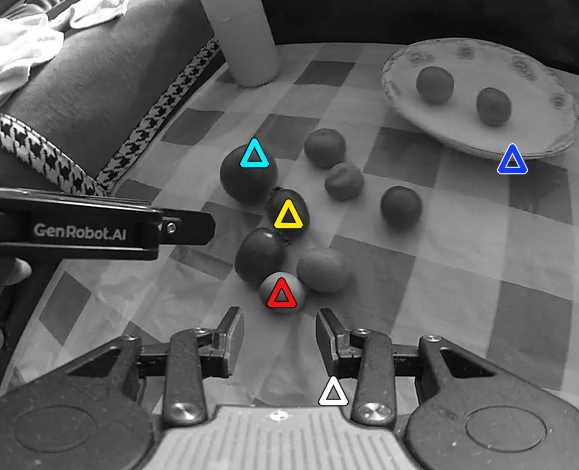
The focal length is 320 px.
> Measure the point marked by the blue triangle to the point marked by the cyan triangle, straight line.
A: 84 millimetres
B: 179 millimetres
B
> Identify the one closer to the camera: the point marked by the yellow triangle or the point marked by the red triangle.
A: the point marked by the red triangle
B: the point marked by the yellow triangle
A
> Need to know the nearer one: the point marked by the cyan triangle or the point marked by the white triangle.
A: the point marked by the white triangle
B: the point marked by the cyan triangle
A
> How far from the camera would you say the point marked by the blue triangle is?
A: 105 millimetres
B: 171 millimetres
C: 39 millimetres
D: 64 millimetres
B
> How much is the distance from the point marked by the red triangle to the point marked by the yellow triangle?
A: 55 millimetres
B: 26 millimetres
A
